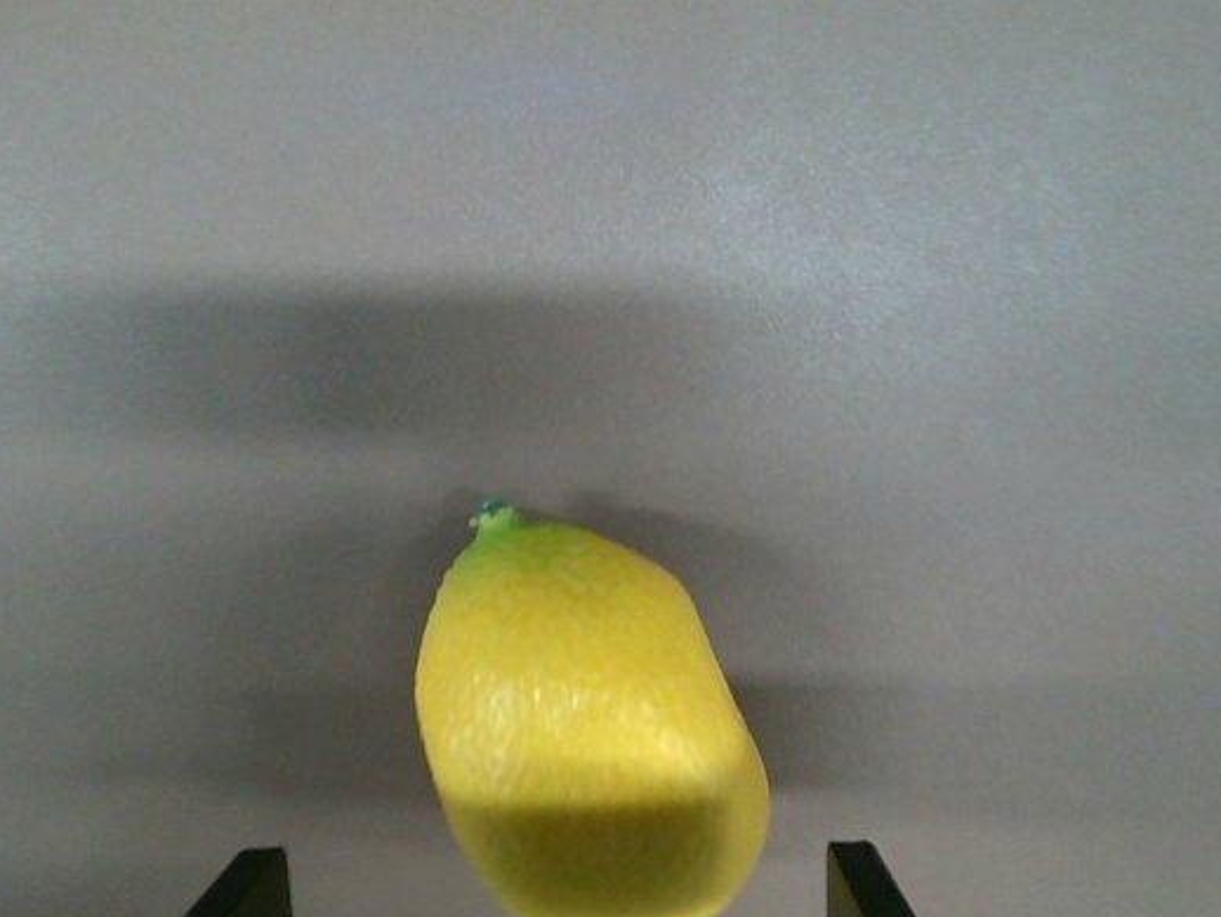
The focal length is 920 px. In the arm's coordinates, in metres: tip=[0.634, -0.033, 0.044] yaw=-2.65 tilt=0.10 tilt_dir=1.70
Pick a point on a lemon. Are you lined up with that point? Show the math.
Lemon: at (592, 750)
Spot straight below the gripper: (561, 856)
Error right in the picture ~ 0.007 m
Error up in the picture ~ 0.021 m
Picture right, in the arm's axes = (cos(yaw), sin(yaw)) = (cos(-2.65), sin(-2.65)) = (-0.882, -0.472)
Picture up, in the arm's axes = (-sin(yaw), cos(yaw)) = (0.472, -0.882)
Move = error right * picture right + error up * picture up = 0.007 * (-0.882, -0.472) + 0.021 * (0.472, -0.882) = (0.004, -0.022) m
Goal = tip + move = (0.634, -0.033) + (0.004, -0.022) = (0.638, -0.055) m
Distance to move = sqrt(0.004**2 + (-0.022)**2) = 0.022 m
Lined up (within 0.02 m)? 0.022 >= 0.02, so no
